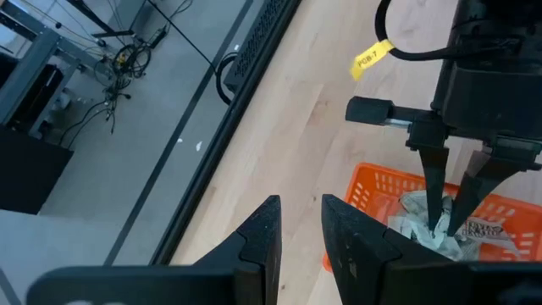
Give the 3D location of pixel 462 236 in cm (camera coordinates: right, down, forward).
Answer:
(17.1, 7.4, 24.5)

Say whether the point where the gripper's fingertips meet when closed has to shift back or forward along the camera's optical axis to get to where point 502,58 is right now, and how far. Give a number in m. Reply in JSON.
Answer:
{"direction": "forward", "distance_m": 0.048}

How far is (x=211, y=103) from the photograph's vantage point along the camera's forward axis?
5.725 ft

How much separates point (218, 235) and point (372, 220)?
336 mm

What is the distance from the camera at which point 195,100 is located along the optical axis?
182.7 cm

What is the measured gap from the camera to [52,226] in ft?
6.539

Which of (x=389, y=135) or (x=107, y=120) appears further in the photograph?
(x=107, y=120)

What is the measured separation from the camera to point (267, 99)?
1.442 feet

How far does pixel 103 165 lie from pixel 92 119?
1.809 ft

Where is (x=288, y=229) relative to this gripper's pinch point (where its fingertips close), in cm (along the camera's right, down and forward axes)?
(0.9, 7.4, 23.6)

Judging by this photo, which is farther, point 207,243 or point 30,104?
point 30,104

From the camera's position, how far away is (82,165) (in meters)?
2.113

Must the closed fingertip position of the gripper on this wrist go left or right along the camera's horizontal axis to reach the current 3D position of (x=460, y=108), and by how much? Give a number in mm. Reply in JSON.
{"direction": "right", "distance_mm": 100}

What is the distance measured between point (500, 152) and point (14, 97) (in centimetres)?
264.6

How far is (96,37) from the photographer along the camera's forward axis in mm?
2627

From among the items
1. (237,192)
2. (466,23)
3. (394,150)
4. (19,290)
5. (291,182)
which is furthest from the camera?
(19,290)

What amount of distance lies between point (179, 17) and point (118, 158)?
129.2 cm

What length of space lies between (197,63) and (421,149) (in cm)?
199.2

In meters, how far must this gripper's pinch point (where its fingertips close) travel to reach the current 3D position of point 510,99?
0.133

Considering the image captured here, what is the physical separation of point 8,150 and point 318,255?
2479mm

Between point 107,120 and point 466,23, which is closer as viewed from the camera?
point 466,23

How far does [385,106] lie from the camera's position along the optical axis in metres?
0.209

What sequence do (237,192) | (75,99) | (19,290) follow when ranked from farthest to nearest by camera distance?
1. (75,99)
2. (19,290)
3. (237,192)

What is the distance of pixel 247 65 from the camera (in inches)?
35.13

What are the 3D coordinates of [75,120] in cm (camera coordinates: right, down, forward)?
(-174.9, -30.7, 240.6)

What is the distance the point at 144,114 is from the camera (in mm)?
2014

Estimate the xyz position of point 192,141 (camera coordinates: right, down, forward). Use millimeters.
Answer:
(-497, -88, 1691)
